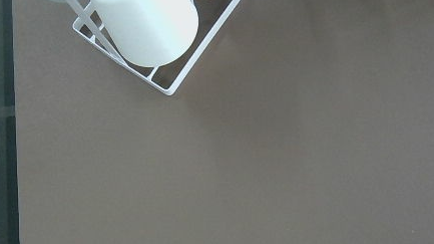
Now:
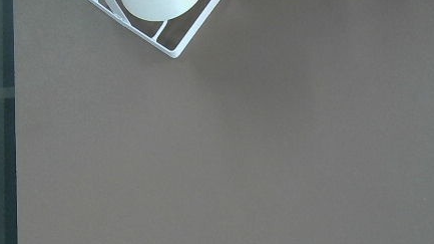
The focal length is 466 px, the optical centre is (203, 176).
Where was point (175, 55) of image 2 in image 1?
[170, 93]
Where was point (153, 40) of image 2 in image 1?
[148, 79]
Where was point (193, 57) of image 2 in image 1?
[187, 96]
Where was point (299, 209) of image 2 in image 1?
[291, 242]
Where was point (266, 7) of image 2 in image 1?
[256, 45]
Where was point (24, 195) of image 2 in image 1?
[26, 231]
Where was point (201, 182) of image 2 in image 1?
[197, 217]
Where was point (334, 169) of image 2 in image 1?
[324, 203]
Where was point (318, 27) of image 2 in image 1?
[307, 65]
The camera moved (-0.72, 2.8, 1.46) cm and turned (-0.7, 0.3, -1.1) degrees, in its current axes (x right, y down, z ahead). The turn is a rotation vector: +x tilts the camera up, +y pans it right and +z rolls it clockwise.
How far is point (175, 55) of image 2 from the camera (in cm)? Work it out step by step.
Match in image 1: (170, 93)
Lens distortion: small
With the camera's turn undone = (170, 93) rotated by (0.7, -0.3, 1.1) degrees = (169, 86)
Disparity in y = 86 − 55 = 31 px
Pixels from centre = 86 − 176 = -90 px
Depth = (focal length × move down − pixels from centre × move ahead) ÷ disparity = (466 × 2.8 − (-90) × 1.46) ÷ 31 = (1304.8 − (-131.4)) ÷ 31 = 1436.2 ÷ 31 = 46.3 cm
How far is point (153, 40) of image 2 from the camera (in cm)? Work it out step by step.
Match in image 1: (148, 79)
Lens distortion: small
With the camera's turn undone = (148, 79) rotated by (0.7, -0.3, 1.1) degrees = (147, 72)
Disparity in y = 72 − 40 = 32 px
Pixels from centre = 72 − 176 = -104 px
Depth = (focal length × move down − pixels from centre × move ahead) ÷ disparity = (466 × 2.8 − (-104) × 1.46) ÷ 32 = (1304.8 − (-151.84)) ÷ 32 = 1456.64 ÷ 32 = 45.5 cm
